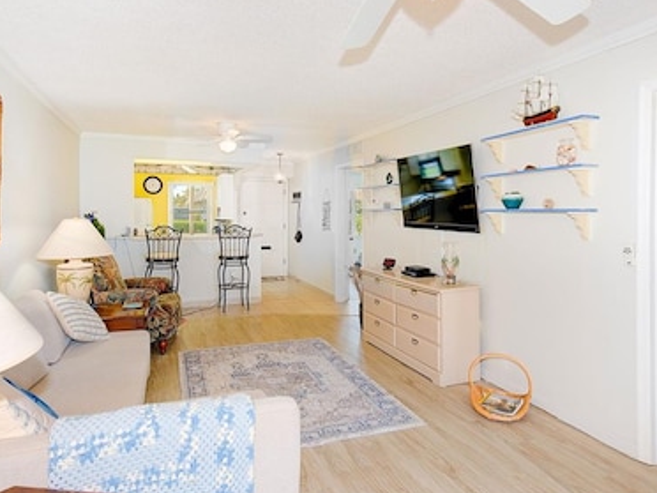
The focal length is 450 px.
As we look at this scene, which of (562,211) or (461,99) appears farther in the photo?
(461,99)

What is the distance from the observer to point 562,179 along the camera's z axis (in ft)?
9.59

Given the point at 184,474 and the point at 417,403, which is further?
the point at 417,403

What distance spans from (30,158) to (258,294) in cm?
393

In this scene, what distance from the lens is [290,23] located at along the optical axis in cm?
228

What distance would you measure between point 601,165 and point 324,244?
513 centimetres

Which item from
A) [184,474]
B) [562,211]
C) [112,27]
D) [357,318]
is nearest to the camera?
[184,474]

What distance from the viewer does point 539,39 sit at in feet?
8.40

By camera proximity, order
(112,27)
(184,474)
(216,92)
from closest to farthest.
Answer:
(184,474) < (112,27) < (216,92)

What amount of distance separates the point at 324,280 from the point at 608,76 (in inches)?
216

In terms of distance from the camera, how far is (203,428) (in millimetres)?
1504

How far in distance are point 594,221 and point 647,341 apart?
28.2 inches

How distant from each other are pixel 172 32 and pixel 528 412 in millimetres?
3315

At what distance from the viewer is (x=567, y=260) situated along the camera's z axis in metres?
2.94

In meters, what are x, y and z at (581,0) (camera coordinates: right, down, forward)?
(0.79, -0.77, 1.35)

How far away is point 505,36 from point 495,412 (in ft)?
7.75

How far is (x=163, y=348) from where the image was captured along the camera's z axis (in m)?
4.34

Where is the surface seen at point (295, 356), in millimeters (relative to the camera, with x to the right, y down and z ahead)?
(-315, 1009, 4261)

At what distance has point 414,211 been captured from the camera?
4520mm

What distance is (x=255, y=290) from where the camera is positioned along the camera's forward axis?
271 inches

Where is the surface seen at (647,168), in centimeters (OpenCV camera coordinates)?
(173, -43, 244)

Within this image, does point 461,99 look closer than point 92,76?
No

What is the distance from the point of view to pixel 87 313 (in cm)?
322
